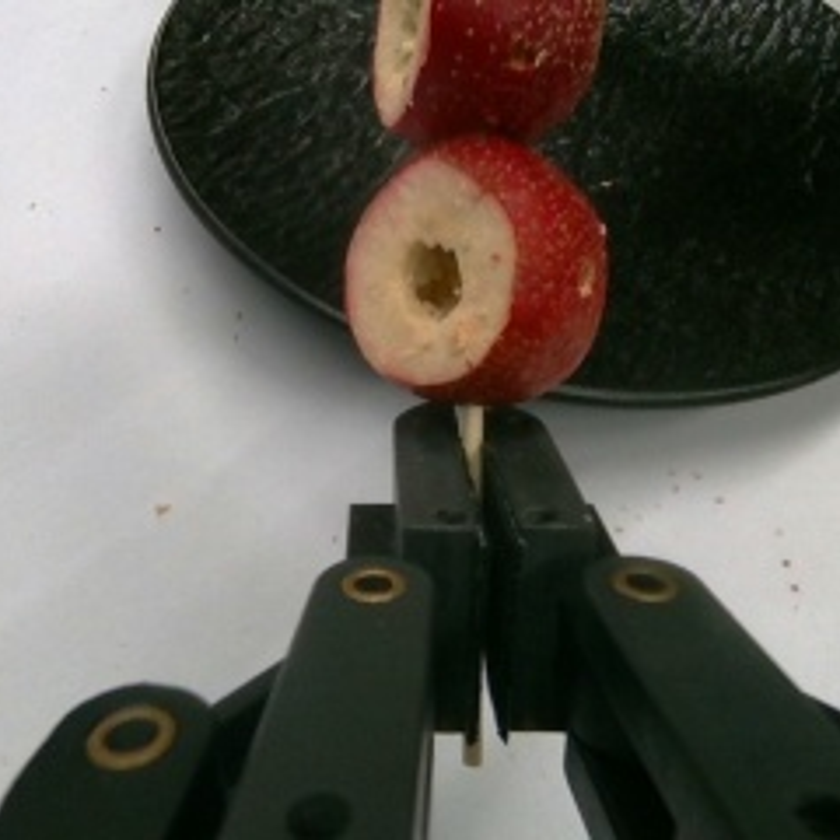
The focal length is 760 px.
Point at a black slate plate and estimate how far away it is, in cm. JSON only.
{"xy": [750, 145], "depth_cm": 20.9}
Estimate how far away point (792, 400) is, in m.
0.175
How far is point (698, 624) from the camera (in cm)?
6.4
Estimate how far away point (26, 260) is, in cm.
17.8
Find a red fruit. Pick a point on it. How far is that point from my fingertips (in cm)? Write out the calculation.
Where the fingertips would meet: at (451, 463), depth ~ 11.2 cm
Red fruit: at (477, 260), depth ~ 8.0 cm
Ahead = object depth - fingertip depth = 8.0 - 11.2 = -3.2 cm
Right of the fingertips ~ 0.0 cm
Down from the fingertips ~ -2.3 cm
Straight-line distance = sqrt(ahead**2 + right**2 + down**2) = sqrt((-3.2)**2 + 0.0**2 + (-2.3)**2) = 3.9 cm
